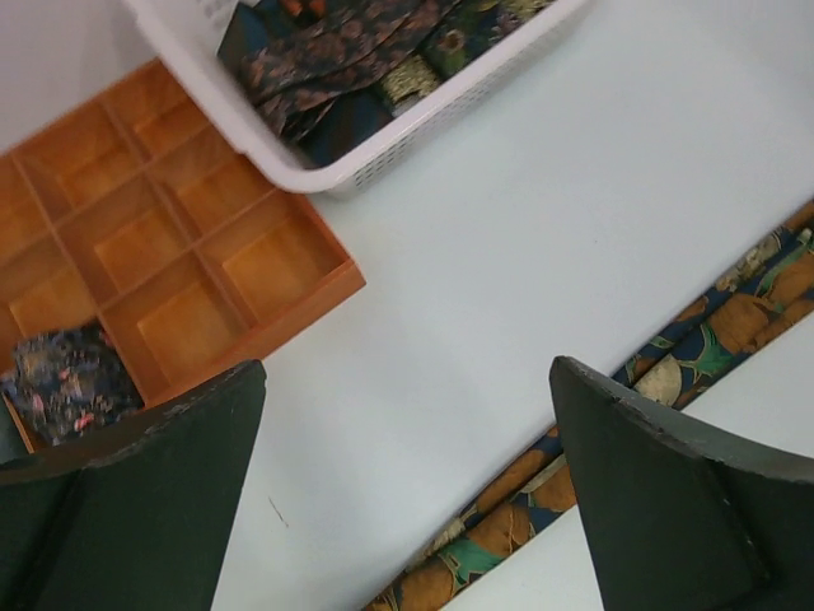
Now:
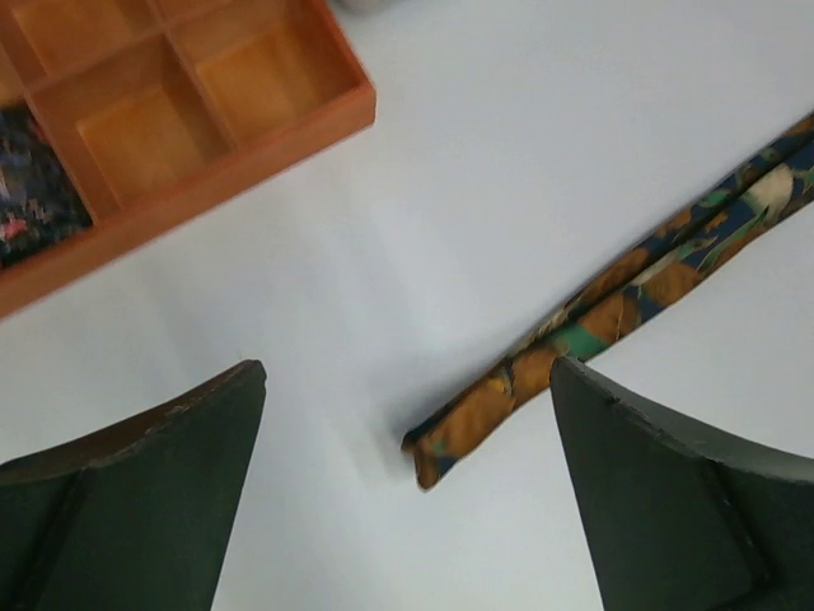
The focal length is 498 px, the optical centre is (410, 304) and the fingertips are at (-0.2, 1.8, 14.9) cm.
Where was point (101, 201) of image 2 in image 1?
[151, 384]
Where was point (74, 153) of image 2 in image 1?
[132, 349]
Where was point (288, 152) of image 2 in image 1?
[292, 323]
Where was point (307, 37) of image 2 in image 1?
[305, 225]
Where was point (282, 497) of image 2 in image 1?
out of view
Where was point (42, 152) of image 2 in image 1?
[108, 354]
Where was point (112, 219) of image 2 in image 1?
[160, 397]
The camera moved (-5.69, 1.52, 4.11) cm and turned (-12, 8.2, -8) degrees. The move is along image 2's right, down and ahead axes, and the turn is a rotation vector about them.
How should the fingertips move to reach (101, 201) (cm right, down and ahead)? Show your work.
In image 1: (151, 384)
Lens distortion: small
Without the rotation = (151, 384) rotated by (12, -8.2, 8) degrees = (52, 236)
Shift in x = 52 - 101 = -49 px
Pixels from centre = 52 - 410 = -358 px
Depth = (focal length * move right - pixels from centre * move ahead) / shift = (498 * (-5.69) - (-358) * 4.11) / (-49) = (-2833.62 - (-1471.38)) / (-49) = -1362.24 / (-49) = 27.8 cm
Right of the camera ~ -17.5 cm
Down from the camera ~ -5.8 cm
Offset = (right, down, depth) - fingertips = (-17.5, -5.8, 27.8) - (-0.2, 1.8, 14.9) = (-17.3, -7.6, 12.9) cm
Is that point where the fingertips would close? no
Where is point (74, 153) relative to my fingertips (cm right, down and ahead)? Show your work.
In image 1: (132, 349)
Lens distortion: small
Without the rotation = (132, 349) rotated by (12, -8.2, 8) degrees = (29, 195)
Shift in x = 29 - 74 = -45 px
Pixels from centre = 29 - 410 = -381 px
Depth = (focal length * move right - pixels from centre * move ahead) / shift = (498 * (-5.69) - (-381) * 4.11) / (-45) = (-2833.62 - (-1565.91)) / (-45) = -1267.71 / (-45) = 28.2 cm
Right of the camera ~ -19.3 cm
Down from the camera ~ -8.7 cm
Offset = (right, down, depth) - fingertips = (-19.3, -8.7, 28.2) - (-0.2, 1.8, 14.9) = (-19.1, -10.5, 13.3) cm
Is that point where the fingertips would close? no
